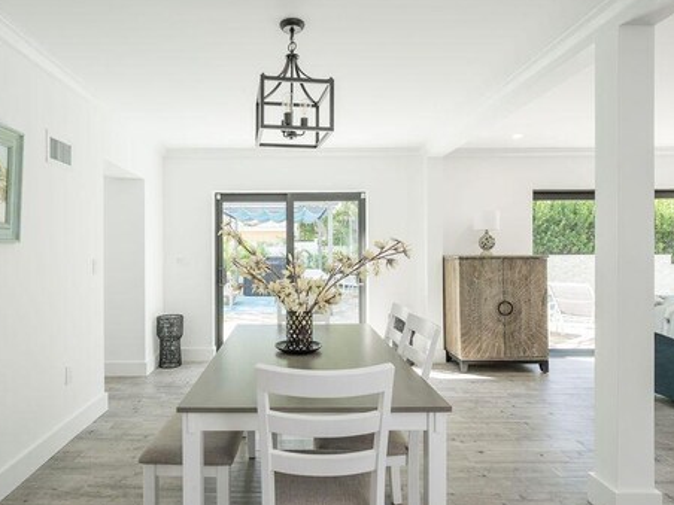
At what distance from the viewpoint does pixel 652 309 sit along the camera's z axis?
249cm

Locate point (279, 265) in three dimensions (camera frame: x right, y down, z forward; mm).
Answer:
(-742, 168, 6240)

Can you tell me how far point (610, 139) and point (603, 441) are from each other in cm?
150

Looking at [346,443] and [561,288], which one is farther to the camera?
[561,288]

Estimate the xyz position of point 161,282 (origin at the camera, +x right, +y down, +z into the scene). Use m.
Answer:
(-2.08, 0.35, 5.69)

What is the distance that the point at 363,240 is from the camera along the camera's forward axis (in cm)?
612

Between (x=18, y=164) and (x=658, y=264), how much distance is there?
697 cm

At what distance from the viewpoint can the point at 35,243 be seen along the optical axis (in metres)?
2.88

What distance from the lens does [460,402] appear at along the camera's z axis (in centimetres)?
443

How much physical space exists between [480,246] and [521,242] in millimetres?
609

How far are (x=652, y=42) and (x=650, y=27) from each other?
70 mm

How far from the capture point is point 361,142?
563 cm

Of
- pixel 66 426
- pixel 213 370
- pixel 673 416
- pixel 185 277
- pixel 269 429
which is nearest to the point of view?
pixel 269 429

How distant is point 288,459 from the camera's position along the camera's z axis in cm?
163

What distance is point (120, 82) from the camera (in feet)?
11.3

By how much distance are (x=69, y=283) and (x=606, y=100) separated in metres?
3.45

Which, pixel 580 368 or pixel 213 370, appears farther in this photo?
pixel 580 368

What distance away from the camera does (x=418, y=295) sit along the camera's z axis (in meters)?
6.01

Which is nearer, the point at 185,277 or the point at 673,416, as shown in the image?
the point at 673,416

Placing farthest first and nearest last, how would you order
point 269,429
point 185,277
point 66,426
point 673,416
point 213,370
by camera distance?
point 185,277
point 673,416
point 66,426
point 213,370
point 269,429

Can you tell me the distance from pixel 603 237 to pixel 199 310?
14.4 ft

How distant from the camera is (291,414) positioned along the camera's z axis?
1.60 m

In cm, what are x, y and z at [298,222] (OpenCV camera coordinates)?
(-48, -37, 606)
